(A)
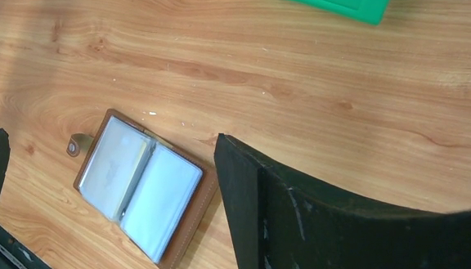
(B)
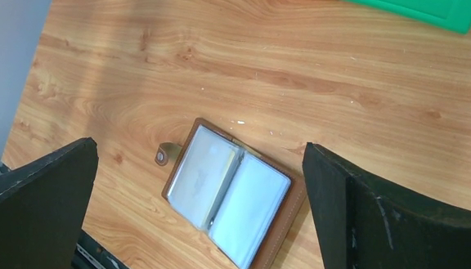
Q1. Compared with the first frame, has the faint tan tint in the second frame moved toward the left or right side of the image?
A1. Right

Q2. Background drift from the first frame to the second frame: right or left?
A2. Right

